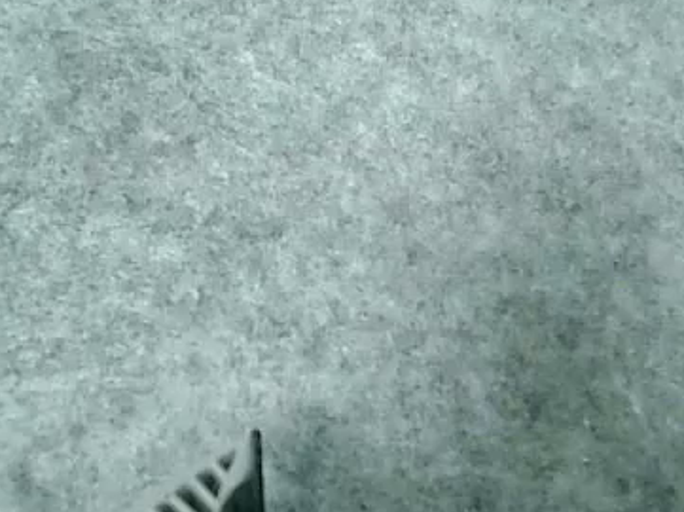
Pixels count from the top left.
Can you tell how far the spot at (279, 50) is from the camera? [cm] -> 17.6 centimeters from the camera.
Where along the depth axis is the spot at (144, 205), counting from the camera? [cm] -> I'd say 16.4 centimeters.
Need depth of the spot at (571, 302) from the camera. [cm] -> Looks like 16.9 centimeters.
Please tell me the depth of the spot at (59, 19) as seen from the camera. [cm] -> The depth is 17.2 centimeters.
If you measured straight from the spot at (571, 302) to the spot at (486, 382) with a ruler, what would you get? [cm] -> 2.4 centimeters or so.
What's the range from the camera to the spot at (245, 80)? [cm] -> 17.3 centimeters or so.
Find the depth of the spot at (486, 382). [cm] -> The camera is 16.3 centimeters from the spot at (486, 382).
